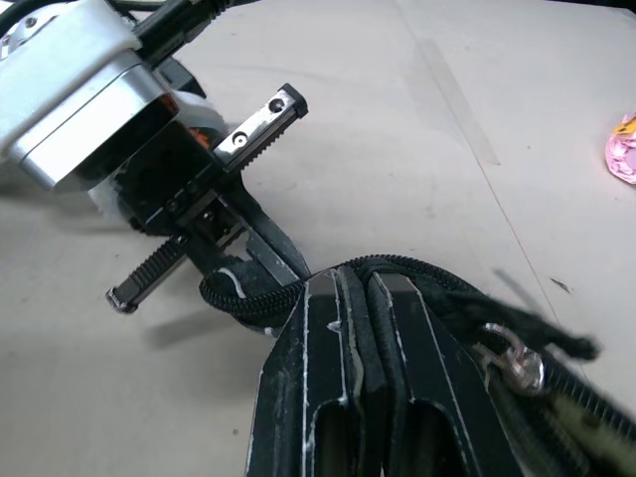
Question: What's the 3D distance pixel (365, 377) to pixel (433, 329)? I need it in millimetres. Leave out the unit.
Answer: 17

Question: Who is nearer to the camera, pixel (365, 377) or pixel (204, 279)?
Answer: pixel (365, 377)

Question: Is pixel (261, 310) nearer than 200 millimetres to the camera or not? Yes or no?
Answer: Yes

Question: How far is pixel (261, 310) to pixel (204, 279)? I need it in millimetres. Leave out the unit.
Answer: 32

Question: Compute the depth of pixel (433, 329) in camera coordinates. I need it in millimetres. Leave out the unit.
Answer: 69

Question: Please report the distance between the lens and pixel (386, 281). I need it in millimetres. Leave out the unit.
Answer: 82

